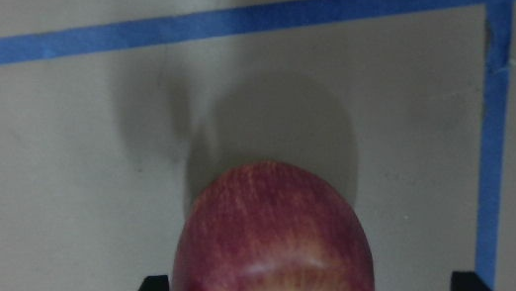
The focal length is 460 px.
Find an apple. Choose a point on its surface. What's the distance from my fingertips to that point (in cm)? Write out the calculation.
Where the fingertips would meet: pixel (307, 283), depth ≈ 16.0 cm
Apple: pixel (274, 270), depth ≈ 14.6 cm
Ahead = object depth - fingertip depth = 14.6 - 16.0 = -1.4 cm
Right of the fingertips ≈ -1.2 cm
Down from the fingertips ≈ -0.9 cm
Total distance = √(ahead² + right² + down²) = √((-1.4)² + (-1.2)² + (-0.9)²) = 2.1 cm
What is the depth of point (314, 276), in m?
0.15
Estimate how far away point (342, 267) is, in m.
0.15
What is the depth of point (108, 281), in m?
0.21
